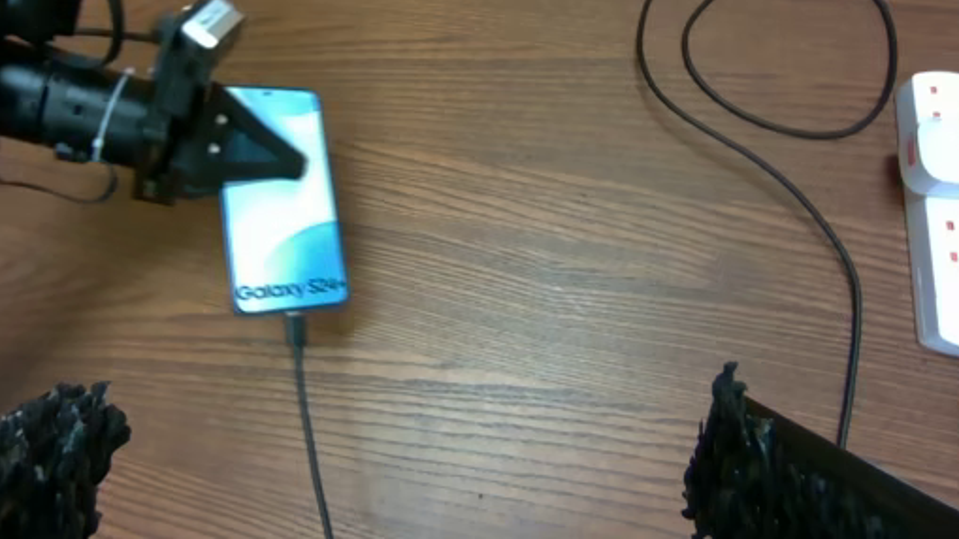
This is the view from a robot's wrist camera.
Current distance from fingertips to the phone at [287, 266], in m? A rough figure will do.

0.31

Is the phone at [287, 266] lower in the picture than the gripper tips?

no

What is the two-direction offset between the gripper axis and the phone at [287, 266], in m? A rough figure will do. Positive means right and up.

(-0.08, -0.13)

